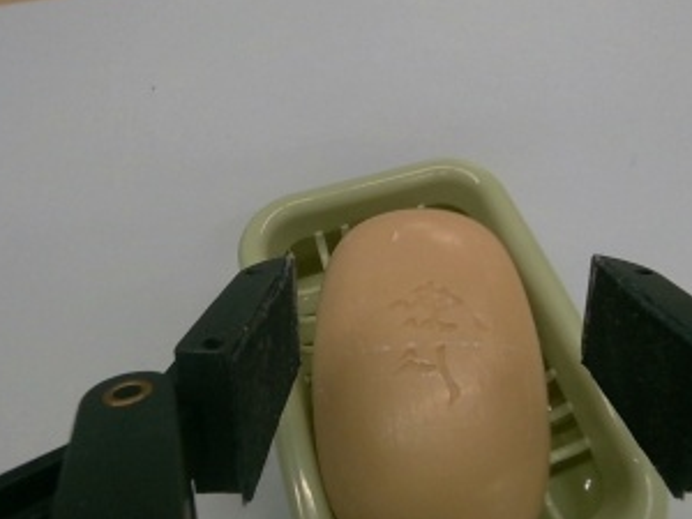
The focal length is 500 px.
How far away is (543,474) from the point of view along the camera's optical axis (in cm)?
10.8

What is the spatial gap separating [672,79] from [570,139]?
0.068 m

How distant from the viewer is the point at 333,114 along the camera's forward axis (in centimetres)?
21.9

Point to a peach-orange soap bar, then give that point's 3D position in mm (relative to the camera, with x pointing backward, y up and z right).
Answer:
(432, 377), at (-109, -26, 19)

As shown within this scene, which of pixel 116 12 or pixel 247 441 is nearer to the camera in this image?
pixel 247 441

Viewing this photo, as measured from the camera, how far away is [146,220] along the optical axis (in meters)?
0.195

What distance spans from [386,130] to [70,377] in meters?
0.147

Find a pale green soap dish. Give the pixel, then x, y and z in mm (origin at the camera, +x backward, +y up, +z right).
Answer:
(409, 185), at (-159, 24, 21)

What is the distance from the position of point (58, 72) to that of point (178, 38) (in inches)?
2.23

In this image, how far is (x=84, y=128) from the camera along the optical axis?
0.731 ft

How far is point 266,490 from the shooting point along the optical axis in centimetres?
14.2

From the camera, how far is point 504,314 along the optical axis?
4.67 inches

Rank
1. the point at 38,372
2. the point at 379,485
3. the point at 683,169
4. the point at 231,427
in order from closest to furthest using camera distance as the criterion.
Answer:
the point at 231,427
the point at 379,485
the point at 38,372
the point at 683,169

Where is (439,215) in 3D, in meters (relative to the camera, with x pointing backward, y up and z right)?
(-0.139, 0.012, 0.026)

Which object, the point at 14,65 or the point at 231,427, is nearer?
the point at 231,427

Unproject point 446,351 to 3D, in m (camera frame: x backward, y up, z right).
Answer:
(-0.112, -0.021, 0.023)

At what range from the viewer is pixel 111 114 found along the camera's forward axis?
227 mm

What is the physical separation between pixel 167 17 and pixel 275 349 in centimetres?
24.0

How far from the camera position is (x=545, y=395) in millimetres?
114
